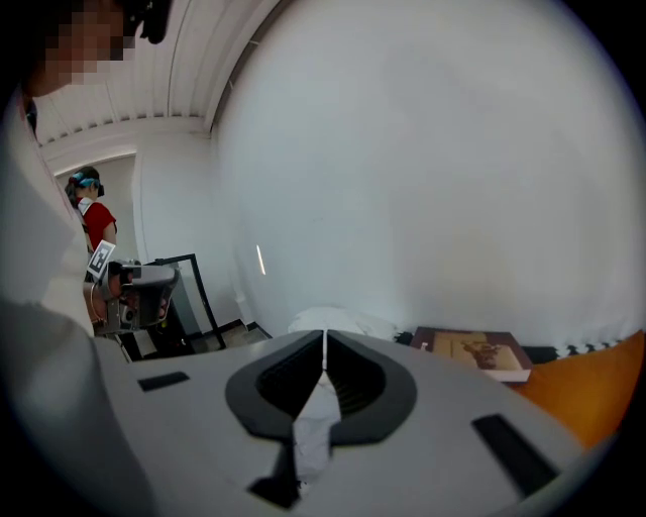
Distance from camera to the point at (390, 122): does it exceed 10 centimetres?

Yes

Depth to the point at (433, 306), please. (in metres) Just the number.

0.298

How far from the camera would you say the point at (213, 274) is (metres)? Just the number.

1.531

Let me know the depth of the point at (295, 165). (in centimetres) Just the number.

52.1

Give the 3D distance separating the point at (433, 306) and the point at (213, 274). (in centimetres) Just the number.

196.1

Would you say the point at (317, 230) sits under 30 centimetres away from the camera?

No

